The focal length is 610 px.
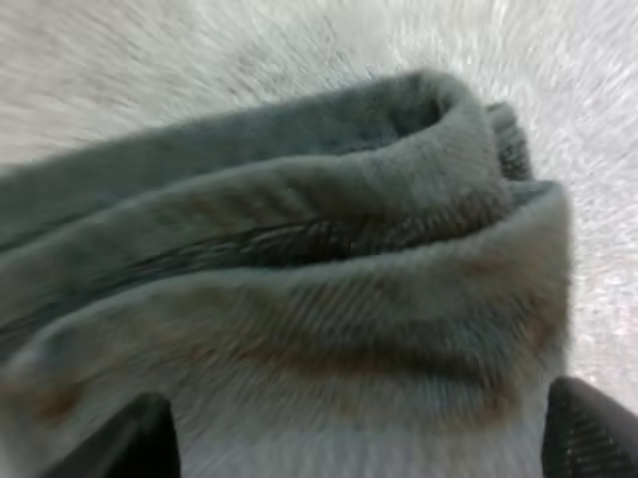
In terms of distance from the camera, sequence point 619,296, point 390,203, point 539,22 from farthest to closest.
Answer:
1. point 619,296
2. point 539,22
3. point 390,203

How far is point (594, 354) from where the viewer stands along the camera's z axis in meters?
0.189

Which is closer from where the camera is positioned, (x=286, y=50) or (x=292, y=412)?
(x=292, y=412)

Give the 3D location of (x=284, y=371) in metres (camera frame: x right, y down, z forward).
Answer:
(-0.010, 0.026, 0.129)

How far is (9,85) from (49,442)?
100 millimetres

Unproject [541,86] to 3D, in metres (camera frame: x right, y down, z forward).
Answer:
(0.057, -0.044, 0.165)

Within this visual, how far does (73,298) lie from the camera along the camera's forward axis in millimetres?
132

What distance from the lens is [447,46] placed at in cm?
16.3

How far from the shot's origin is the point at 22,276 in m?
0.131

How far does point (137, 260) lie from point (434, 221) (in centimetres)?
6.4

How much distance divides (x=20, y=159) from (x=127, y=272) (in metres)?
0.067

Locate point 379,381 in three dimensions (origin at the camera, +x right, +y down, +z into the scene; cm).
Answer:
(1.0, 2.8, 13.0)

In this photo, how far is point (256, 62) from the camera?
16.5cm

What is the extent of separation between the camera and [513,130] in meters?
0.167

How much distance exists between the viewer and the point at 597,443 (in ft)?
0.247

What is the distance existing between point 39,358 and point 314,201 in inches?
2.62

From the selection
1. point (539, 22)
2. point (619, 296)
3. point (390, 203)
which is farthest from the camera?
point (619, 296)

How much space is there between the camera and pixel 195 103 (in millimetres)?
168

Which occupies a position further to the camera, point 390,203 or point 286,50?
point 286,50

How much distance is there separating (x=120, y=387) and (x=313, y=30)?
4.01 inches

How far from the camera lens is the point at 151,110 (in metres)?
0.169

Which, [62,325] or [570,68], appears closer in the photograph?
[62,325]
